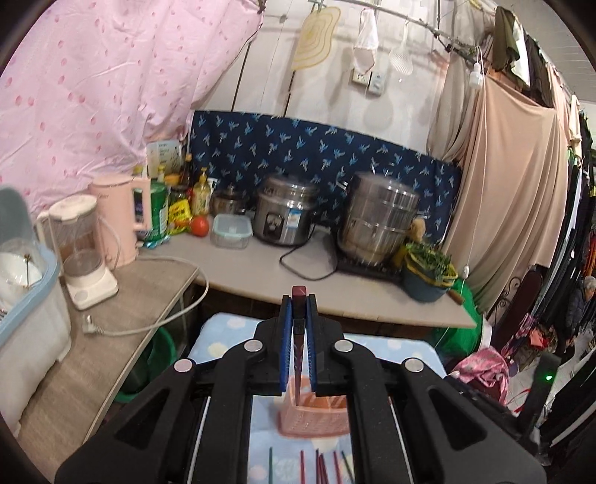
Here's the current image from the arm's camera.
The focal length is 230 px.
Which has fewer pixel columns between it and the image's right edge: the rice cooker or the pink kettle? The rice cooker
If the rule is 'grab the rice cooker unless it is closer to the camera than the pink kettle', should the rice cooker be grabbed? Yes
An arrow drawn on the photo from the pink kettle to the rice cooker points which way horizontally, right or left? Right
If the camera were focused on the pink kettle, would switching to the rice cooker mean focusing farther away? Yes
